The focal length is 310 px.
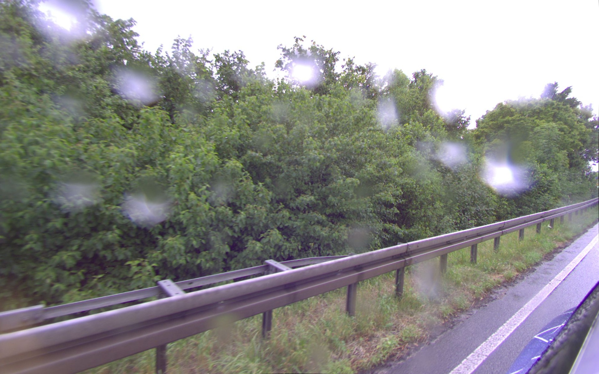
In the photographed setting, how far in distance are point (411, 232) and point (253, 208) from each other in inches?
172

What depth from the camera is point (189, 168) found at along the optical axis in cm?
401

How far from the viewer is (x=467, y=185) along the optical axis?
9997mm

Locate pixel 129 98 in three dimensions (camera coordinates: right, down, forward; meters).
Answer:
(-3.12, -1.53, 5.83)

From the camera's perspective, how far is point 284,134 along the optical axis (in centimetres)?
479

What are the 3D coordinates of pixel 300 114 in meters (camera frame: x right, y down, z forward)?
(0.09, -1.29, 5.99)

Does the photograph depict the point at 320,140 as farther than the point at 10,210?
Yes

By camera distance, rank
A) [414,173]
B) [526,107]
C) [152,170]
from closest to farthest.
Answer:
[152,170] → [414,173] → [526,107]

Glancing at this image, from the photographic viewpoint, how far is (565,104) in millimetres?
24954

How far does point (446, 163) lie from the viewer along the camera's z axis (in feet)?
37.8

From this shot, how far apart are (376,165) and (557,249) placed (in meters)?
5.14

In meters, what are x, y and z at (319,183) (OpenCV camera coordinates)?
(0.41, -0.01, 5.27)

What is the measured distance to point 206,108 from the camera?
284 inches

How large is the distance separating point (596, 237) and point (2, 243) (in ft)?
44.8

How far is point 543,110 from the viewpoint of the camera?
25057 mm

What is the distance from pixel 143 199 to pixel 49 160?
97 centimetres

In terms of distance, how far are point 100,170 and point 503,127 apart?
30.6 metres

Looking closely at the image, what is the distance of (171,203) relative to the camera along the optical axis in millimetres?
3673

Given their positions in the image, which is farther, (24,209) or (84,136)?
(84,136)

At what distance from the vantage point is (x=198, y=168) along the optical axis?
3.79 meters

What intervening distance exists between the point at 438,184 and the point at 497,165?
6.31 m

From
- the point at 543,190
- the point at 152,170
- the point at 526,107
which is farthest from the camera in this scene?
the point at 526,107

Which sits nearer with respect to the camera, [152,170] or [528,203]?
[152,170]
